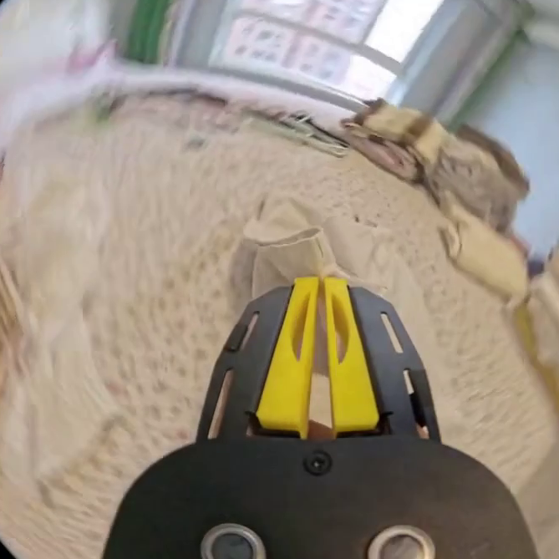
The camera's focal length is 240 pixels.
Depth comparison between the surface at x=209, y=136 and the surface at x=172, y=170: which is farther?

the surface at x=209, y=136

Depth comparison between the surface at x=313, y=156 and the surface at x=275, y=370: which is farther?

the surface at x=313, y=156

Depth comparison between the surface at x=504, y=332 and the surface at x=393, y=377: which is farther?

the surface at x=504, y=332

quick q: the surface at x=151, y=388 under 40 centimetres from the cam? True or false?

true

